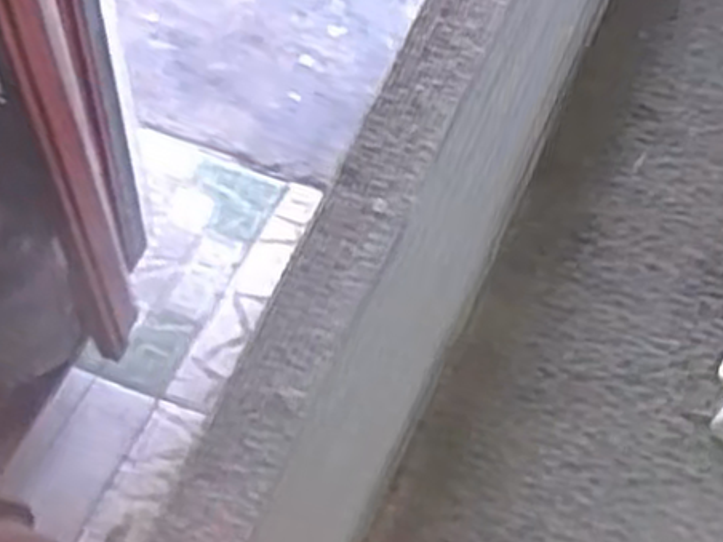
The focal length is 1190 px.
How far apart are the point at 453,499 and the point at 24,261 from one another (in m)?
0.879

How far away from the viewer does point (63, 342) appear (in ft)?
4.672

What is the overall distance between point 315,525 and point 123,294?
100.8cm

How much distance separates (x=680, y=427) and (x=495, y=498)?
93mm

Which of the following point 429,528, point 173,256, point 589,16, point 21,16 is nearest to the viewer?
point 429,528

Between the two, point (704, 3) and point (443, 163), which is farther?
point (704, 3)

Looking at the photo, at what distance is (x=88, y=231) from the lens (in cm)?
132.1

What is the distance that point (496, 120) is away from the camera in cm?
61.8

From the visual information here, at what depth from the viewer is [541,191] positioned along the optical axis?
604 millimetres

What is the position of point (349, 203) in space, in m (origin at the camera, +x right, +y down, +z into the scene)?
(-0.005, -0.033, 0.591)

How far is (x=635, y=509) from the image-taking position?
502 millimetres

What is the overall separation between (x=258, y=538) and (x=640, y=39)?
358mm

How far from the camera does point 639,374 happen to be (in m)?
0.541

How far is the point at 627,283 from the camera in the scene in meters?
0.570

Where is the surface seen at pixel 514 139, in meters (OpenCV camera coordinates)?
(0.079, -0.068, 0.613)

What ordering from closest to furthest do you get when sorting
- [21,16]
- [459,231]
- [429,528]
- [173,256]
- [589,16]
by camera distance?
[429,528]
[459,231]
[589,16]
[21,16]
[173,256]

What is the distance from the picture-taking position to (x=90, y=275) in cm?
136.3

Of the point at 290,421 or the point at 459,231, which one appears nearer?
the point at 290,421

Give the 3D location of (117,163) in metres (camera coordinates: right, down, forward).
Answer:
(-0.272, -0.120, 1.362)

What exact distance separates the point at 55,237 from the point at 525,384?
33.54 inches

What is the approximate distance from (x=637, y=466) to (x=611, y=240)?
12.3 cm

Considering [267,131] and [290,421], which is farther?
[267,131]

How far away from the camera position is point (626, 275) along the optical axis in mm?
574
